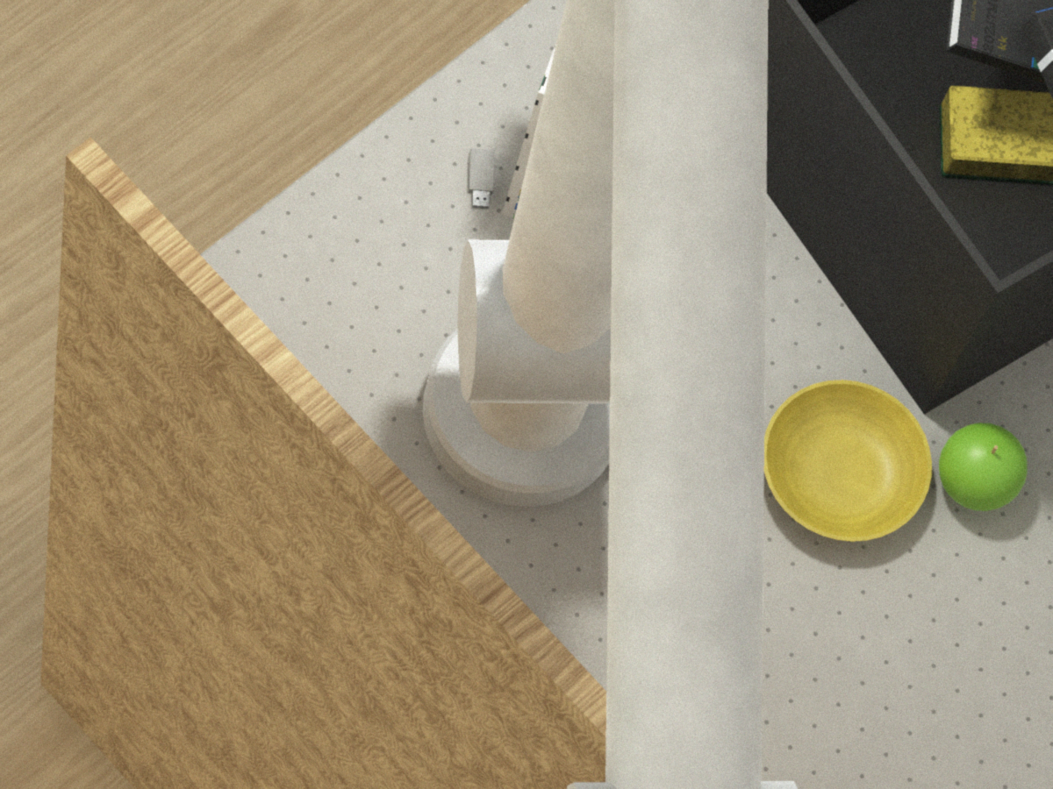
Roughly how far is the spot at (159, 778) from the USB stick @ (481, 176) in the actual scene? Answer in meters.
0.75
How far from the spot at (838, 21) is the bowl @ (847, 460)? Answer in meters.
0.35
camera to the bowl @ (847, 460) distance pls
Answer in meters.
2.77
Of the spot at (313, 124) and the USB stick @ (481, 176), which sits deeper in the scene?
spot at (313, 124)
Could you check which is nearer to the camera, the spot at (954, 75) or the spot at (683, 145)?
spot at (683, 145)
